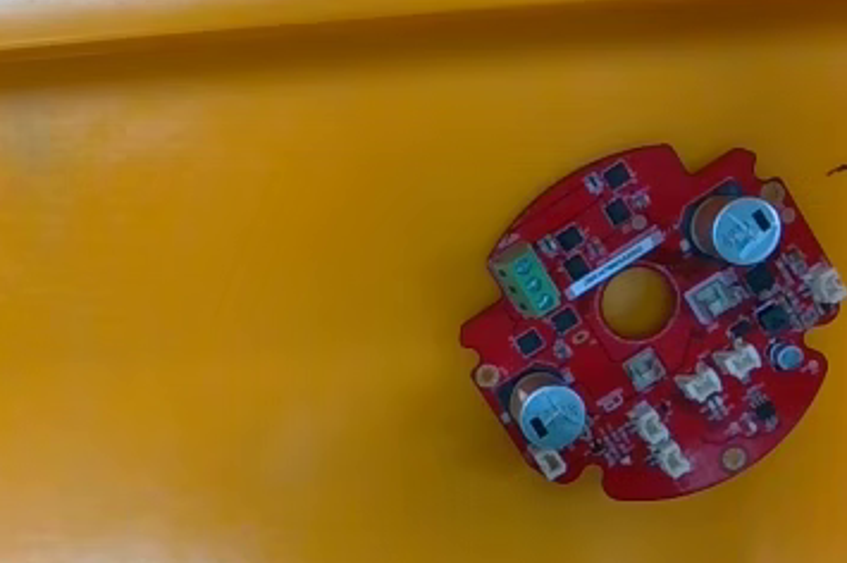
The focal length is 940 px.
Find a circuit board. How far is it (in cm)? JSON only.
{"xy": [657, 323], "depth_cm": 24.4}
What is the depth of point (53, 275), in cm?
23.6
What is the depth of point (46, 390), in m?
0.25
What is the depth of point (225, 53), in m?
0.22
